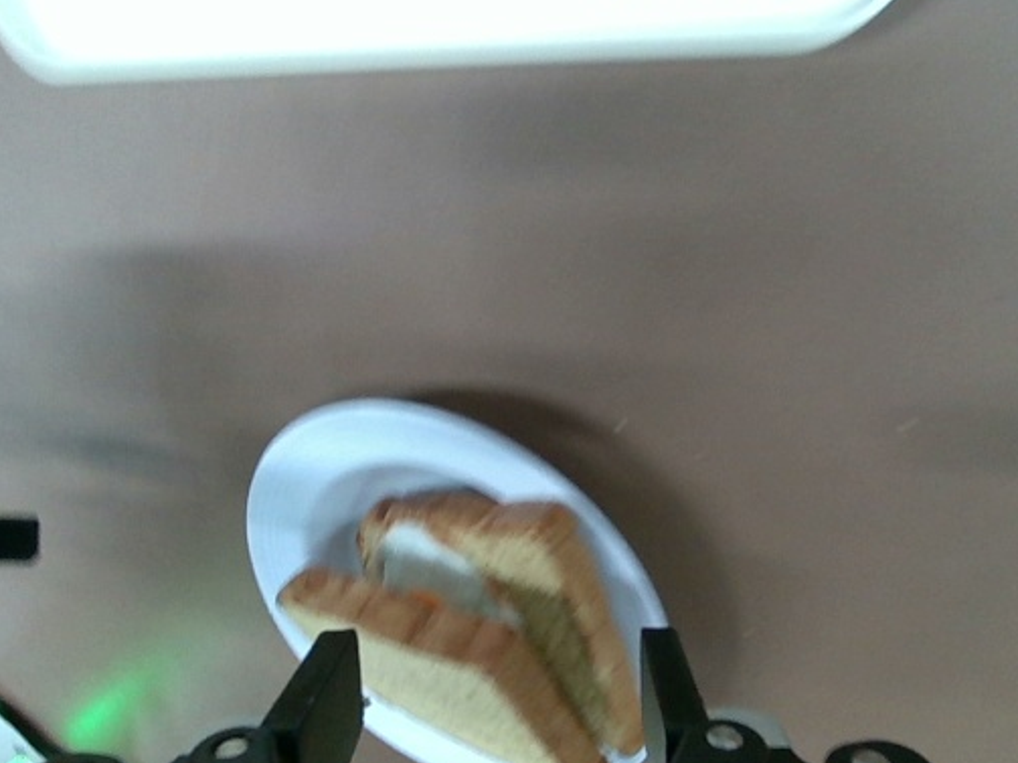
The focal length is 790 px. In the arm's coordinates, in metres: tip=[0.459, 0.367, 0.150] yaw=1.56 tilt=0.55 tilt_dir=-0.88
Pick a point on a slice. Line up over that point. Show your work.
Slice: at (462, 670)
Spot straight below the gripper: (688, 372)
Error right in the picture ≈ -0.051 m
Error up in the picture ≈ -0.088 m
Picture right, in the arm's axes = (cos(yaw), sin(yaw)) = (cos(1.56), sin(1.56)) = (0.011, 1.000)
Picture up, in the arm's axes = (-sin(yaw), cos(yaw)) = (-1.000, 0.011)
Move = error right * picture right + error up * picture up = -0.051 * (0.011, 1.000) + (-0.088) * (-1.000, 0.011) = (0.087, -0.052) m
New position = tip + move = (0.459, 0.367) + (0.087, -0.052) = (0.546, 0.315) m
Distance to move = sqrt(0.087^2 + (-0.052)^2) = 0.101 m
Lined up before moving (within 0.02 m)? 0.101 >= 0.02, so no
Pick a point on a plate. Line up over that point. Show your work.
Plate: at (351, 454)
Spot straight below the gripper: (688, 372)
Error right in the picture ≈ -0.131 m
Error up in the picture ≈ -0.048 m
Picture right, in the arm's axes = (cos(yaw), sin(yaw)) = (cos(1.56), sin(1.56)) = (0.011, 1.000)
Picture up, in the arm's axes = (-sin(yaw), cos(yaw)) = (-1.000, 0.011)
Move = error right * picture right + error up * picture up = -0.131 * (0.011, 1.000) + (-0.048) * (-1.000, 0.011) = (0.047, -0.132) m
New position = tip + move = (0.459, 0.367) + (0.047, -0.132) = (0.506, 0.235) m
Distance to move = sqrt(0.047^2 + (-0.132)^2) = 0.140 m
Lined up before moving (within 0.02 m)? 0.140 >= 0.02, so no
